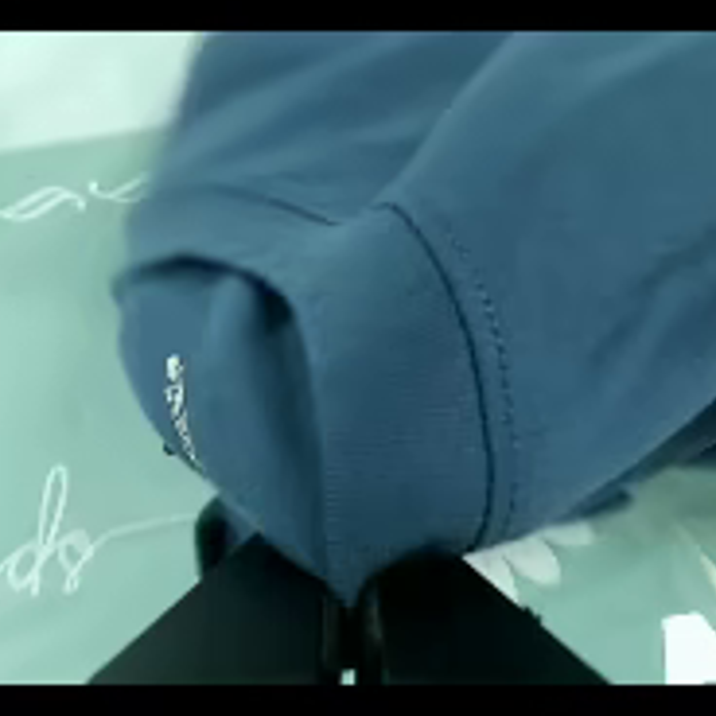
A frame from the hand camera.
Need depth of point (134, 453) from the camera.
About 0.314 meters from the camera.
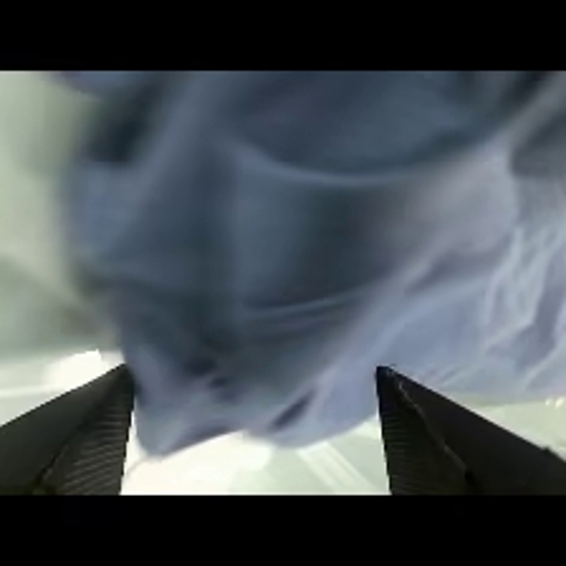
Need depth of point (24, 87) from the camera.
About 0.130 meters from the camera.
